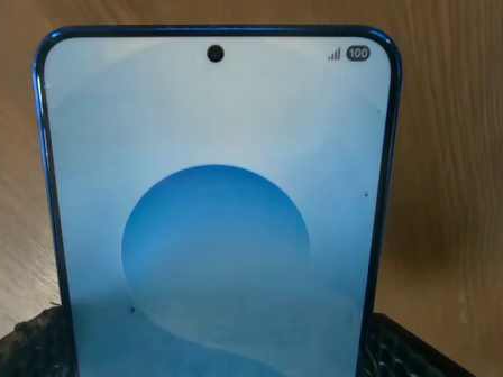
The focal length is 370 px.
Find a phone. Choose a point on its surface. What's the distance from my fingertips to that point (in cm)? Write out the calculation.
Where the fingertips would meet: at (221, 331), depth ~ 9.5 cm
Phone: at (218, 125), depth ~ 7.7 cm
Ahead = object depth - fingertip depth = 7.7 - 9.5 = -1.8 cm
Right of the fingertips ~ 0.0 cm
Down from the fingertips ~ -5.0 cm
Distance = sqrt(ahead**2 + right**2 + down**2) = sqrt((-1.8)**2 + 0.0**2 + (-5.0)**2) = 5.3 cm
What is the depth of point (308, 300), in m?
0.09
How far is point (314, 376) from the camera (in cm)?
9.2
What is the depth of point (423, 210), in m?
0.30
